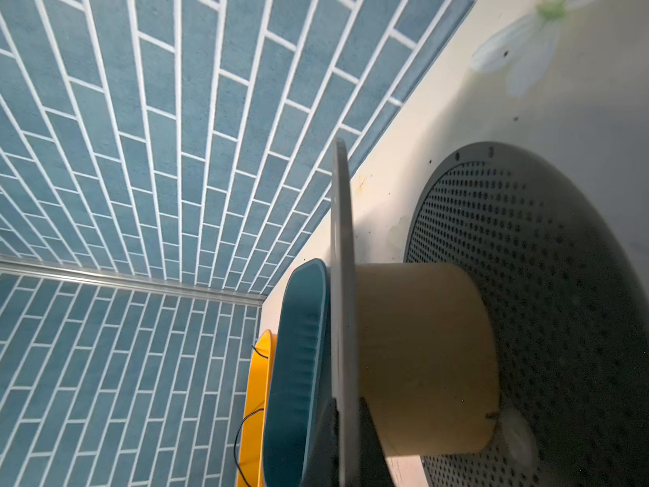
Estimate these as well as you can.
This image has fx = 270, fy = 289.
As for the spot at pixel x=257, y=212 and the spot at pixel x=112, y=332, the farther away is the spot at pixel x=112, y=332.
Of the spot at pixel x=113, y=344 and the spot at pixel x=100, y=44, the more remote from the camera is the spot at pixel x=113, y=344.
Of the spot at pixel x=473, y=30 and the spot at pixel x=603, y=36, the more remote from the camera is the spot at pixel x=473, y=30.
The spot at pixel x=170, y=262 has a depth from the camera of 78.6 centimeters.
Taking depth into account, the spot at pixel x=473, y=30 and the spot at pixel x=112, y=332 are 99.7 centimeters apart.
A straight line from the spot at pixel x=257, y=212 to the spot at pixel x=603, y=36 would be 53.3 centimeters long.
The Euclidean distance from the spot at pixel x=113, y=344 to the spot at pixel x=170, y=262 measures 26.0 centimeters.
